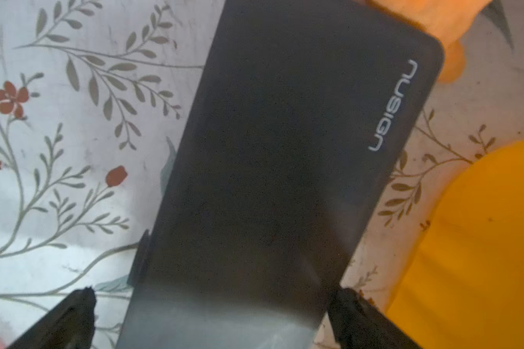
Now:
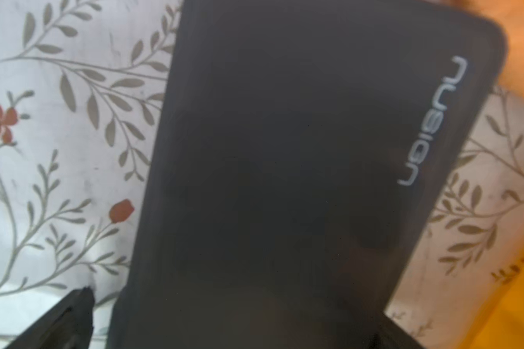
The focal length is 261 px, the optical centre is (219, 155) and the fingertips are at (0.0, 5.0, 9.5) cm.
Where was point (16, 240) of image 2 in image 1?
[22, 204]
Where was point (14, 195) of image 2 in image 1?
[23, 163]
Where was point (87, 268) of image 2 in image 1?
[86, 229]
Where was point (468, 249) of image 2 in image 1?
[400, 203]
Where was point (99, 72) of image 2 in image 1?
[99, 58]
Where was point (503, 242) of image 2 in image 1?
[426, 197]
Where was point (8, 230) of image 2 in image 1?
[16, 195]
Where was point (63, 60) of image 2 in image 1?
[69, 48]
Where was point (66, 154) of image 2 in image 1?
[70, 127]
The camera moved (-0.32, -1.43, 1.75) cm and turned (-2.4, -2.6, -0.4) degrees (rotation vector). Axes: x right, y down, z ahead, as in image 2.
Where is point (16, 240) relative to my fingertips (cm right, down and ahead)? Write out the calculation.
Same point in image 1: (22, 204)
Lens distortion: small
With the camera's turn undone = (22, 204) rotated by (2.4, 2.6, 0.4) degrees = (41, 190)
Shift in y = 190 - 240 = -50 px
Pixels from centre = 190 - 155 = 35 px
Depth = (focal length · move down - pixels from centre · move ahead) / shift = (261 · (-1.43) - 35 · 1.75) / (-50) = (-373.23 - 61.25) / (-50) = -434.48 / (-50) = 8.7 cm
Right of the camera = (x - centre x) · depth / focal length = (16 - 219) · 8.7 / 261 = -6.8 cm
Down from the camera = (y - centre y) · depth / focal length = (240 - 155) · 8.7 / 261 = 2.8 cm
Offset = (right, down, depth) - fingertips = (-6.8, 2.8, 8.7) - (0.0, 5.0, 9.5) = (-6.8, -2.2, -0.8) cm
Between the fingers? no
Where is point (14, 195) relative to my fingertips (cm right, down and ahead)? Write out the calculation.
Same point in image 1: (23, 163)
Lens distortion: small
With the camera's turn undone = (23, 163) rotated by (2.4, 2.6, 0.4) degrees = (41, 151)
Shift in y = 151 - 195 = -44 px
Pixels from centre = 151 - 155 = -4 px
Depth = (focal length · move down - pixels from centre · move ahead) / shift = (261 · (-1.43) - (-4) · 1.75) / (-44) = (-373.23 - (-7)) / (-44) = -366.23 / (-44) = 8.3 cm
Right of the camera = (x - centre x) · depth / focal length = (14 - 219) · 8.3 / 261 = -6.5 cm
Down from the camera = (y - centre y) · depth / focal length = (195 - 155) · 8.3 / 261 = 1.3 cm
Offset = (right, down, depth) - fingertips = (-6.5, 1.3, 8.3) - (0.0, 5.0, 9.5) = (-6.5, -3.7, -1.2) cm
Between the fingers? no
